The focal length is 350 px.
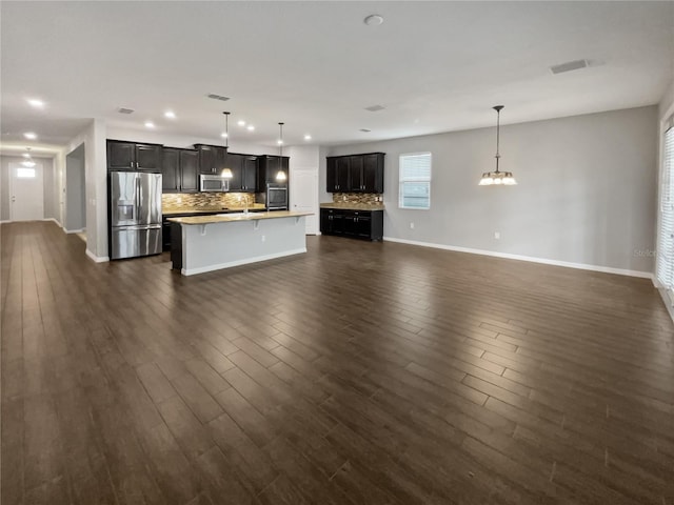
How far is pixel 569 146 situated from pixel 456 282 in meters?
3.53

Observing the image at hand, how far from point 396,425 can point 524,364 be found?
1.37 metres

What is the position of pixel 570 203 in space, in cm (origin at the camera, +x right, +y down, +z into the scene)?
(430, -90, 639)

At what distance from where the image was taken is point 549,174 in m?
6.61

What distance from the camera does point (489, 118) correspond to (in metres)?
6.39

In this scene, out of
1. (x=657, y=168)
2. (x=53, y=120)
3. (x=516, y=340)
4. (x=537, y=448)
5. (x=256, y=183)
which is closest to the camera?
(x=537, y=448)

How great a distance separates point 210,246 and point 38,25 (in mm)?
3671

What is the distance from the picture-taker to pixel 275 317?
3.85m

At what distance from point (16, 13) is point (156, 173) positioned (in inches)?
201

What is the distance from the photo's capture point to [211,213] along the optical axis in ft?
28.7

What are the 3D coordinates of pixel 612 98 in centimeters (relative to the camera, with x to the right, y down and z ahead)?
(402, -225, 506)

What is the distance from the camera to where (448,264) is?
21.9 feet

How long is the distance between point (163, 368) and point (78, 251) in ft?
22.2

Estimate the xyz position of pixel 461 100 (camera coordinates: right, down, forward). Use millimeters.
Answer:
(1840, -2244, 5117)

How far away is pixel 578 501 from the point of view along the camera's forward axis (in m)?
1.57

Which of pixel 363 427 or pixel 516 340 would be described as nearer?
pixel 363 427

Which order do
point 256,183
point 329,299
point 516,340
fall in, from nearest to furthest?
point 516,340 → point 329,299 → point 256,183

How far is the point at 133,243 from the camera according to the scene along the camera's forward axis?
7.12m

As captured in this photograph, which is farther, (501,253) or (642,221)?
(501,253)

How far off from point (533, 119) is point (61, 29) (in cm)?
703

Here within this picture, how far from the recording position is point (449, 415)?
2.18 meters

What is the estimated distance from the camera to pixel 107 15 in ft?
8.83

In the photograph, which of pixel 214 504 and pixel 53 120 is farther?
pixel 53 120
